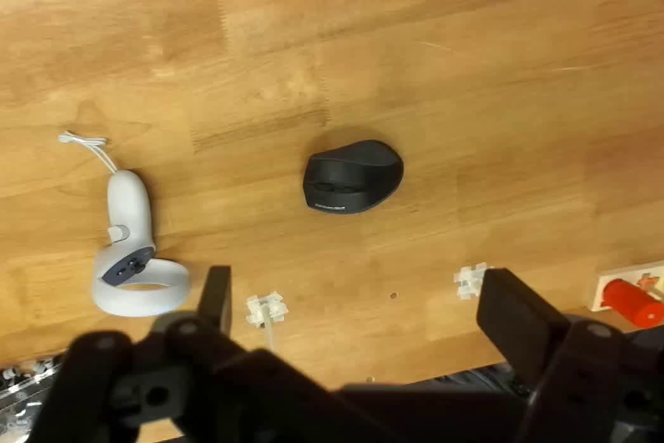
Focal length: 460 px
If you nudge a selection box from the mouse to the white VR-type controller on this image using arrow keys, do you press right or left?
left
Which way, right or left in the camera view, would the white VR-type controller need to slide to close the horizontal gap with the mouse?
right
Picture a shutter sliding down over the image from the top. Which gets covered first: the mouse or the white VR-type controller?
the mouse
